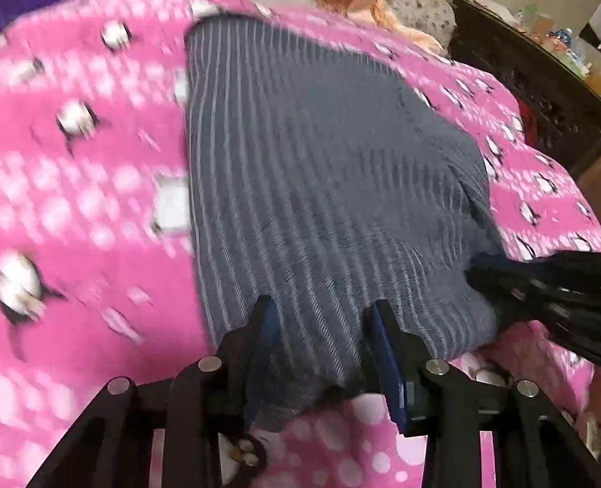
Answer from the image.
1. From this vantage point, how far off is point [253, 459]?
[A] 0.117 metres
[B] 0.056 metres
A
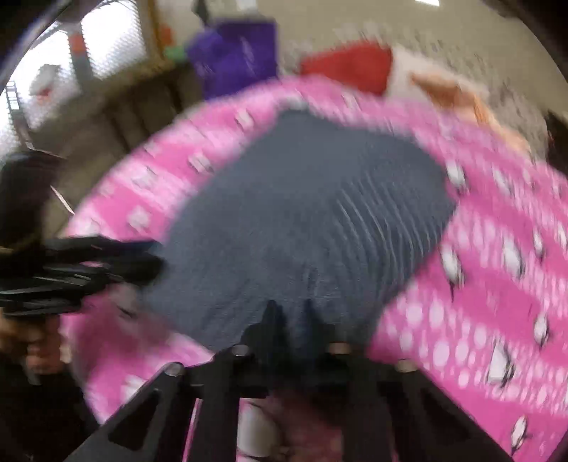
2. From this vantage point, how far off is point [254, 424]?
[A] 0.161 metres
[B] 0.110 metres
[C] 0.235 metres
B
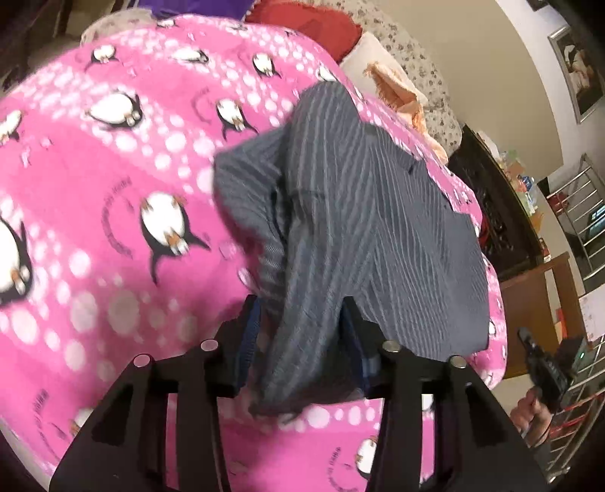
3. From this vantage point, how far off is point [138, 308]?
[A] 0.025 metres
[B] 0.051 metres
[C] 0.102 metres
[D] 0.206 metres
C
